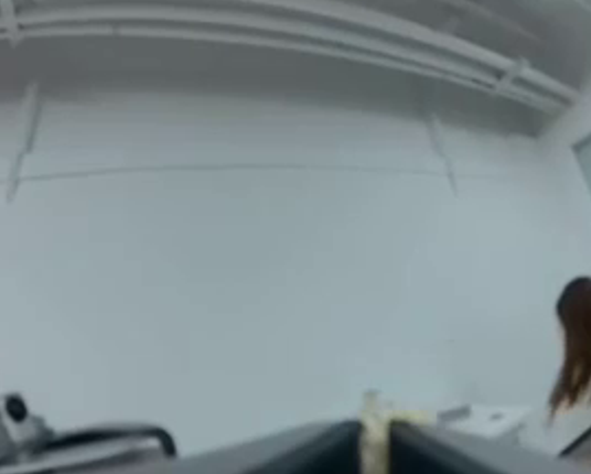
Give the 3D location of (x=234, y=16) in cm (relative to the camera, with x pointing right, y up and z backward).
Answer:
(-33.7, 108.4, -153.0)

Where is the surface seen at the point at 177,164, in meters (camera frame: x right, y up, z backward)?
(-0.601, 0.366, -1.693)

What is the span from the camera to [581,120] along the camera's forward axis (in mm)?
2163

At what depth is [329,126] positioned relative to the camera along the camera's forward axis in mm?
2014

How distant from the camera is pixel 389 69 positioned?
239.5 cm

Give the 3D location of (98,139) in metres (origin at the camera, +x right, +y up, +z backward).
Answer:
(-1.030, 0.498, -1.655)

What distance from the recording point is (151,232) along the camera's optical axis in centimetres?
153.9

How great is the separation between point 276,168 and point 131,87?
978 mm

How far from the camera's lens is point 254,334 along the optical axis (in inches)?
57.89

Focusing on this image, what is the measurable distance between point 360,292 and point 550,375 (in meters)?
1.514

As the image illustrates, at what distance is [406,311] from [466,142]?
1.501m

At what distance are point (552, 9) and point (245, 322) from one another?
3.634 metres

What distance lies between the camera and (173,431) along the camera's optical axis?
1.257 metres

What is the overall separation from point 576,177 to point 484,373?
204.3 cm

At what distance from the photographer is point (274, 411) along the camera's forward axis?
1.362 meters

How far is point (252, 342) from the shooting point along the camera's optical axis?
1.454 meters

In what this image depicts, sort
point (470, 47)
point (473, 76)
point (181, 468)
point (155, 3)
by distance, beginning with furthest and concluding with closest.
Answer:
point (473, 76)
point (470, 47)
point (155, 3)
point (181, 468)

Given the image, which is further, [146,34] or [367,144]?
[367,144]

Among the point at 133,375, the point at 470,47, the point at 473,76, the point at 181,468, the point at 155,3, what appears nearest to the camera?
the point at 181,468

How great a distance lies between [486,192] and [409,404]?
1.595 metres

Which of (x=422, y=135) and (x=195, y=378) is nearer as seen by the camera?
(x=195, y=378)

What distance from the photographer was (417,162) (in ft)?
6.820

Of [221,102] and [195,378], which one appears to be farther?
[221,102]
